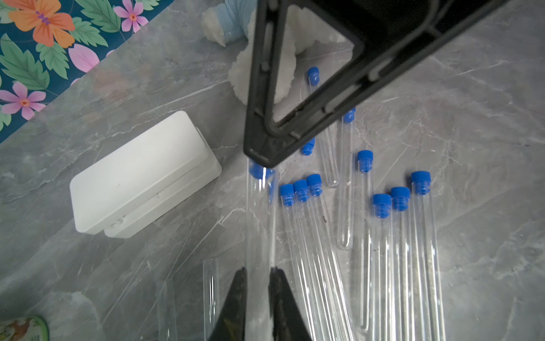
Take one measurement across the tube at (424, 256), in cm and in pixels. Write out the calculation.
Real span ≈ 1.9 cm
Opposite edges: (416, 257), (437, 255)
Apparent span = √((437 - 416)² + (257 - 255)²) = 21 px
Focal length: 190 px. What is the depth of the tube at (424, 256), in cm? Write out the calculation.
Depth = focal length × real span / apparent span = 190 × 1.9 / 21 = 17.2 cm
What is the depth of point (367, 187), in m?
0.205
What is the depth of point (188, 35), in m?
0.354
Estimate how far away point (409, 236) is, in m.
0.183
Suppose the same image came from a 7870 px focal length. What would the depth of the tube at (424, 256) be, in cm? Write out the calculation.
Depth = focal length × real span / apparent span = 7870 × 1.9 / 21 = 712.0 cm
